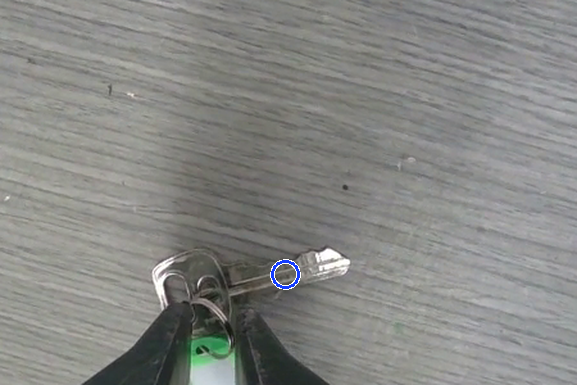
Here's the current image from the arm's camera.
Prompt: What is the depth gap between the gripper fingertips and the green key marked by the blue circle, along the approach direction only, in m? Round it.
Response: Approx. 0.01 m.

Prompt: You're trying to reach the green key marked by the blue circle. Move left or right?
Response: From what I can see, right.

